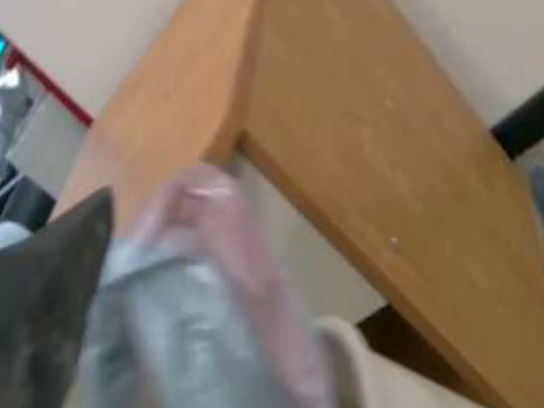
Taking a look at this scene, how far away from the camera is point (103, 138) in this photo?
0.654 meters

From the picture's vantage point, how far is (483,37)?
0.673 m

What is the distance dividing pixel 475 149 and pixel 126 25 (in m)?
0.453

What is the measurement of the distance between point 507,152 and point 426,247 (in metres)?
0.366

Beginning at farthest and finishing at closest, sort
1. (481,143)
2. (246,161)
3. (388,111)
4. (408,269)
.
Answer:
(481,143) → (388,111) → (408,269) → (246,161)

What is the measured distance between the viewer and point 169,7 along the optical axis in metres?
0.697

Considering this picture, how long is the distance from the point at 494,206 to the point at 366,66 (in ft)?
0.716

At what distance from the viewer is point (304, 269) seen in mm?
400

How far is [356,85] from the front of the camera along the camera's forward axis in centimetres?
46.8

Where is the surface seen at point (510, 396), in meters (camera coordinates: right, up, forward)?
(0.195, -0.117, 0.458)

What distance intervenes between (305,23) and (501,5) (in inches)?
12.85

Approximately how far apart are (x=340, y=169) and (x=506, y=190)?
1.168 feet

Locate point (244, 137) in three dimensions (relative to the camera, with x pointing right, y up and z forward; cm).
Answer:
(-1.6, 3.1, 33.6)

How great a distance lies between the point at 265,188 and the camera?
360 mm

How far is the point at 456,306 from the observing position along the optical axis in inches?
17.79

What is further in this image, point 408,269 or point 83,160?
point 83,160

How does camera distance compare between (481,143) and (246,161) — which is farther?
(481,143)

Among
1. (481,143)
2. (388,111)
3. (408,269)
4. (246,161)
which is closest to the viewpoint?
(246,161)

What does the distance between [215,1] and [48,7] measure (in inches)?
12.56

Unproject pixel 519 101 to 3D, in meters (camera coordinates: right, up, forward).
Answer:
(0.328, 0.102, 0.719)

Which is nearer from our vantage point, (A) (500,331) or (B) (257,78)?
(B) (257,78)

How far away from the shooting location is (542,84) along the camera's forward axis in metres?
0.700

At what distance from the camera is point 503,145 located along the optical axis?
74.6cm
